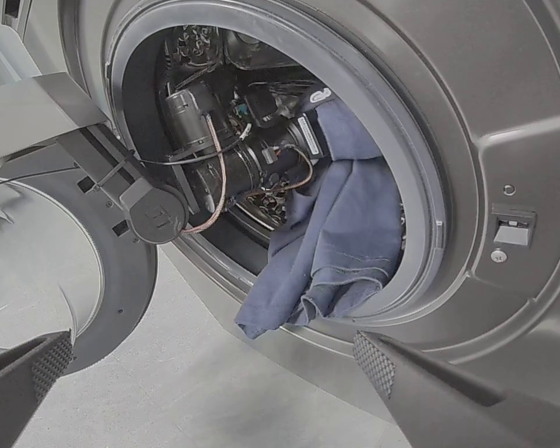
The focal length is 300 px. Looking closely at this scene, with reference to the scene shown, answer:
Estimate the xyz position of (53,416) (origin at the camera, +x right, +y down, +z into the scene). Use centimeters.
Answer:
(-56.3, 55.1, 60.2)

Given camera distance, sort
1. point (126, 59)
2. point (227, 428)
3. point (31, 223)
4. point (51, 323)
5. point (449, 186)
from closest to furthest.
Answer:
point (449, 186), point (126, 59), point (31, 223), point (51, 323), point (227, 428)

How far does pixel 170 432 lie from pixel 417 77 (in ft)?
2.307

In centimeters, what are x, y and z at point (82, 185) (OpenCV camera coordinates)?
(-23.5, -4.2, 31.1)

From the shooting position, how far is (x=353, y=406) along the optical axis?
0.502 metres

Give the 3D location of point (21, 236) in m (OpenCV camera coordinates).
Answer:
(-0.320, 0.026, 0.295)

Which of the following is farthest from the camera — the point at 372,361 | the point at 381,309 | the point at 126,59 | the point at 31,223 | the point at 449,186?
the point at 31,223

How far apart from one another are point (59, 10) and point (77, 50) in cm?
5.0

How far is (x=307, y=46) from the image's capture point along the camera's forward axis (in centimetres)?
12.0

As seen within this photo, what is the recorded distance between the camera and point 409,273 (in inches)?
7.56

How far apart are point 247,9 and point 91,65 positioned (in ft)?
0.685

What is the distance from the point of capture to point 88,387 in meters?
0.659

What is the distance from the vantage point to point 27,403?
62 mm

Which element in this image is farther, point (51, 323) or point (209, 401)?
point (209, 401)

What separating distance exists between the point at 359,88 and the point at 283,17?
1.80 inches

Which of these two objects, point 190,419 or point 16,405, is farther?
point 190,419

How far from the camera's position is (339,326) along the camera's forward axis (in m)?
0.318

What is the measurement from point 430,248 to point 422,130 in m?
0.069

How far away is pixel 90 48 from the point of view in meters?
0.210

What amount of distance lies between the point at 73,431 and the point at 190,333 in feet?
1.306

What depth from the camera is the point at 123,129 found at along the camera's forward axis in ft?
0.915

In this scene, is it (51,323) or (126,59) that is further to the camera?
(51,323)

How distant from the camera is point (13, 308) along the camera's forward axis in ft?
1.060
